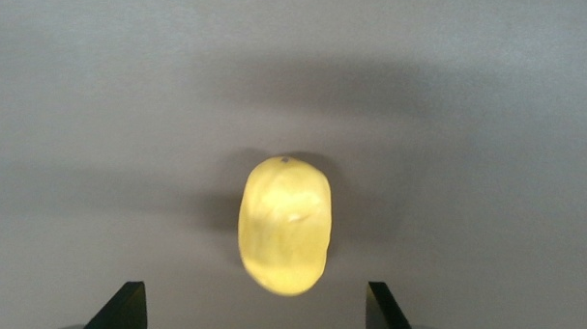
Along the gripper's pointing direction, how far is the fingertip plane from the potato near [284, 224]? 4.6 cm
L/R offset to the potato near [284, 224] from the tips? Right: 1.3 cm
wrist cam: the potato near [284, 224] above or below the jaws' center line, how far Up: 2.5 cm
